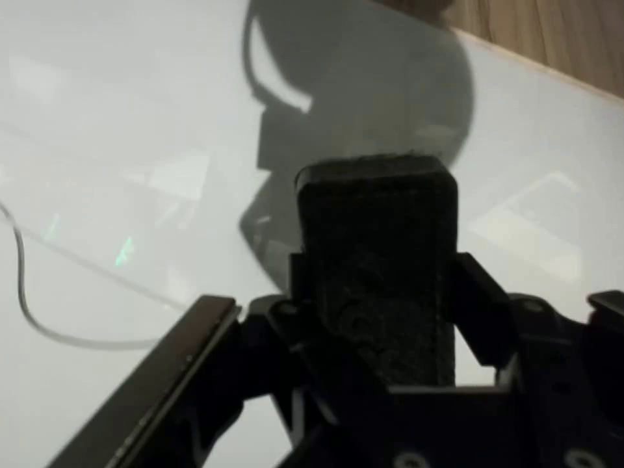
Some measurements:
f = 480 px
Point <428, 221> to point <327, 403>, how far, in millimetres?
approx 91mm

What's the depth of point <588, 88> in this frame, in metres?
Maybe 0.553m.

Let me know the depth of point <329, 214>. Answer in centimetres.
15.9cm, roughly.

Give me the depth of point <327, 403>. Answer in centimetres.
It's roughly 8.5cm from the lens.

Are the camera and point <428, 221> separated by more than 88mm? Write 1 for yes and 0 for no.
1

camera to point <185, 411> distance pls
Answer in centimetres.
It's 9.1cm away.

